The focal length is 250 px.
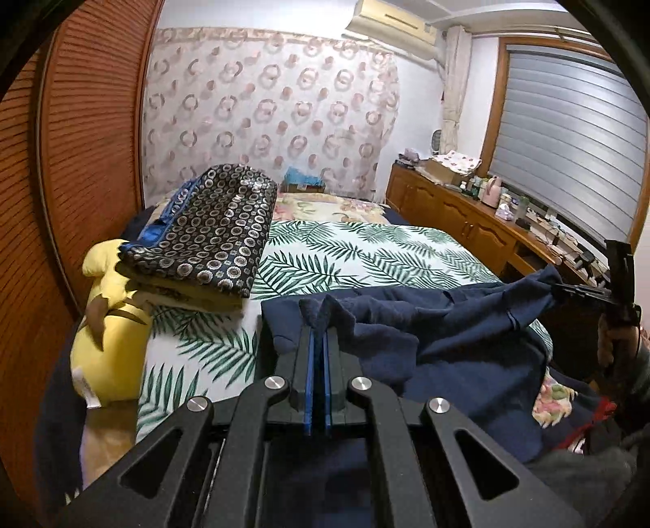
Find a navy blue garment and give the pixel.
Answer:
(458,341)

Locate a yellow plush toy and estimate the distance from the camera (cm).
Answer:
(110,325), 29.1 cm

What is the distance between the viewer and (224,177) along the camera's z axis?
1.293 ft

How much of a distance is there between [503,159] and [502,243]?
858 millimetres

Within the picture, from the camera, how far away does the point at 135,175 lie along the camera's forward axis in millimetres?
888

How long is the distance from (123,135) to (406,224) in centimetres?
155.7

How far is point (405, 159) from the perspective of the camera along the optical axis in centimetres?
202.7

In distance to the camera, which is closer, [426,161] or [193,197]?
[193,197]

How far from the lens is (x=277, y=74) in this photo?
1491 millimetres

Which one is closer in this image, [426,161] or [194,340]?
[194,340]

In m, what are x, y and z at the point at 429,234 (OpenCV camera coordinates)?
(0.282, -0.103, 0.596)

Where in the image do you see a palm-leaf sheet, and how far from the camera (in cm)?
(365,252), 44.7 cm

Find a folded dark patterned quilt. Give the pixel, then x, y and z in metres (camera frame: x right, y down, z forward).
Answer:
(211, 236), at (-0.135, -0.048, 0.297)

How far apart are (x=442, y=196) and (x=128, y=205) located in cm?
194.6

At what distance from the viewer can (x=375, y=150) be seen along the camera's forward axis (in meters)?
2.011

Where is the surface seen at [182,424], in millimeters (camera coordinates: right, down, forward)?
(-38, 42, 53)

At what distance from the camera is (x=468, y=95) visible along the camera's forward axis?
149.6cm

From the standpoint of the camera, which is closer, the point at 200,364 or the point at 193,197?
the point at 200,364

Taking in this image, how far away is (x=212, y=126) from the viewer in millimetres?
1601

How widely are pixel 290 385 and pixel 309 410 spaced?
0.036ft

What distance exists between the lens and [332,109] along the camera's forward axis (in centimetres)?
175.7
